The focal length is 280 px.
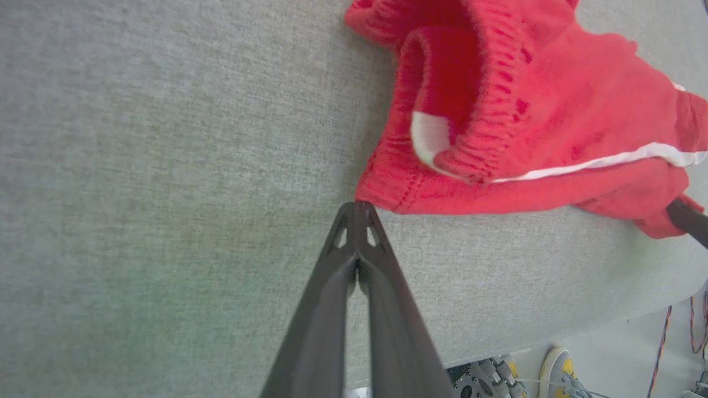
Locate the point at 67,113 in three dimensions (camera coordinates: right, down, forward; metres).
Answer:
(-0.081, -0.024, 0.075)

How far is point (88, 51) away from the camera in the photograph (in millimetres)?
75

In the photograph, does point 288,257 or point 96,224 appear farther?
point 288,257

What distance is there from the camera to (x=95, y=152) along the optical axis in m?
0.08

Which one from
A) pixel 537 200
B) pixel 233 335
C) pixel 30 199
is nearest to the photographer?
pixel 30 199

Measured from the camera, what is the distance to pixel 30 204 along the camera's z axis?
0.07 meters

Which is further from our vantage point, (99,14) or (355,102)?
(355,102)

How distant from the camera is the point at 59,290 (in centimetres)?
7.8

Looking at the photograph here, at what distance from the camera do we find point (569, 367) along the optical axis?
2.608ft

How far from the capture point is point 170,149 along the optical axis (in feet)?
0.29

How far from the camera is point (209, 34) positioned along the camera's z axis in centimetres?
8.9

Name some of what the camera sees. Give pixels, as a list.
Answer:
- ribbed waistband [495, 80]

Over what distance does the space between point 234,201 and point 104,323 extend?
0.180ft

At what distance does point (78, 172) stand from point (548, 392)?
1052 mm

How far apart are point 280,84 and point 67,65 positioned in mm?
60

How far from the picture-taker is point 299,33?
4.00 inches

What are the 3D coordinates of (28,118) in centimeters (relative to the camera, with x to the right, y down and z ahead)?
(-8.9, -2.2, 7.2)

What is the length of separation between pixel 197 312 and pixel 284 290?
0.03 m
